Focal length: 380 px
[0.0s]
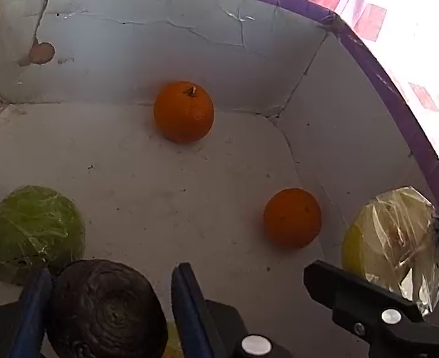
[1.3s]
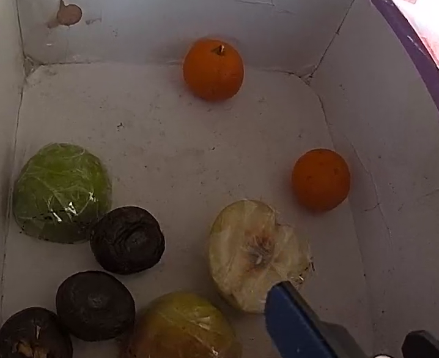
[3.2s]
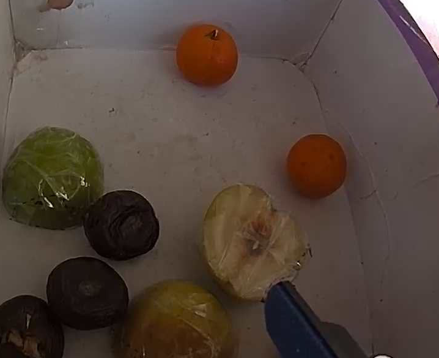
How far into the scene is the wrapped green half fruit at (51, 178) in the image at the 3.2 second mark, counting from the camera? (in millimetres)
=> About 178 mm.
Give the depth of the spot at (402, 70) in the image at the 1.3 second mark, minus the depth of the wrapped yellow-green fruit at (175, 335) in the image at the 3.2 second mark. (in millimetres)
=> 52 mm.
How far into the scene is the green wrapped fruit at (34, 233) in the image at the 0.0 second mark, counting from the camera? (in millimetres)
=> About 173 mm.
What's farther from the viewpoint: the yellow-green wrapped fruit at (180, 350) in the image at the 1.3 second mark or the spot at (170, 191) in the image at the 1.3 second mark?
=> The spot at (170, 191) in the image at the 1.3 second mark.
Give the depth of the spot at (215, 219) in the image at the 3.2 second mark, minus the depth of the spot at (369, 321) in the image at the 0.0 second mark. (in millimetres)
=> 80 mm.
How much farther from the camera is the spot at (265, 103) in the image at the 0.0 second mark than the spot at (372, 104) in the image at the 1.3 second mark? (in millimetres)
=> 66 mm.
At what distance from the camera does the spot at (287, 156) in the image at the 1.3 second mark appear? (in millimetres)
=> About 276 mm.
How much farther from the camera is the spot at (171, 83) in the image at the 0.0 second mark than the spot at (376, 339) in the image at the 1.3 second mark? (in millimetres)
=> 50 mm.
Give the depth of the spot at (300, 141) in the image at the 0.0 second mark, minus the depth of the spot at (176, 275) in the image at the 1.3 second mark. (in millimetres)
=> 93 mm.
